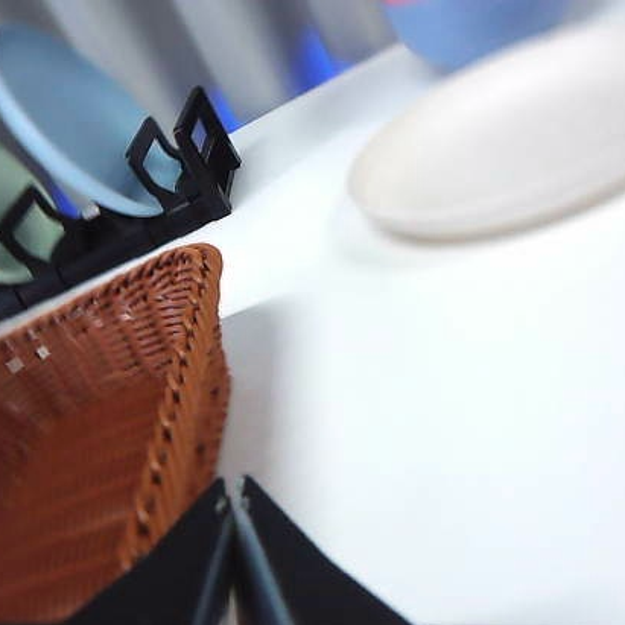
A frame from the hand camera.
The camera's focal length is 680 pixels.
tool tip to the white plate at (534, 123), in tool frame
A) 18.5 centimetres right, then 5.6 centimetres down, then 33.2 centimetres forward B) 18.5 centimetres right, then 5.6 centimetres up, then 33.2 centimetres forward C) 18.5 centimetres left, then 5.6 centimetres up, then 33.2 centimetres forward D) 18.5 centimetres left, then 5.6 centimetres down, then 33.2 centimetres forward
B
